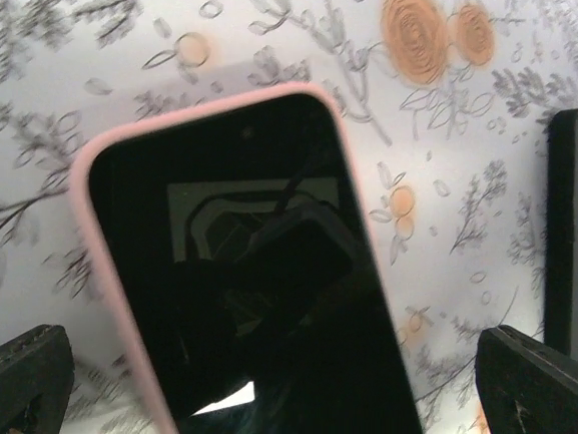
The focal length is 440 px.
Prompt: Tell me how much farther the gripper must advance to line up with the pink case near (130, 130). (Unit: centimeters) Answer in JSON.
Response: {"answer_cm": 3.1}

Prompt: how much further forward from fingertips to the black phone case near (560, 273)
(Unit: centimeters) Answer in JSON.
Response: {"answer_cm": 10.6}

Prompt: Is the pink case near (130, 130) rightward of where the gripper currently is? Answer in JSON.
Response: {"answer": false}

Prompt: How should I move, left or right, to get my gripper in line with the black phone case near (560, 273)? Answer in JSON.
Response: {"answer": "right"}

